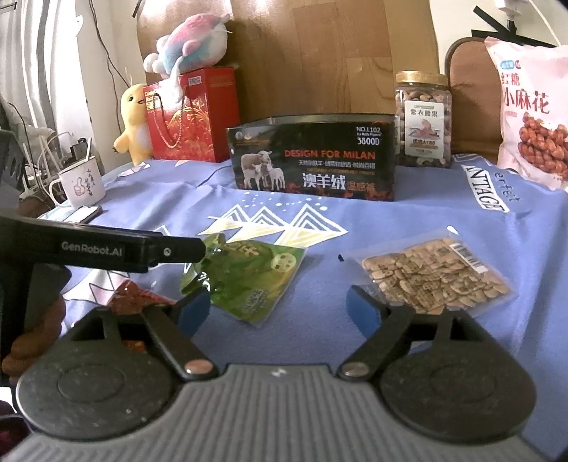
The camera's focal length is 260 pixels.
Along the camera's viewing axis, the spot at (334, 412) is 0.042 meters out.
As for the green packet at (256, 273) and the black box at (314, 156), the farther away is the black box.
The depth at the bench at (390, 220) is 0.224 meters.
Along the viewing axis, the red gift bag at (193, 114) lies beyond the nut jar at (422, 121) by 0.145 meters.
From the viewpoint of this photo, the mug at (82, 183) is 0.388 meters away.
The spot at (391, 251) is at a depth of 0.188 meters.
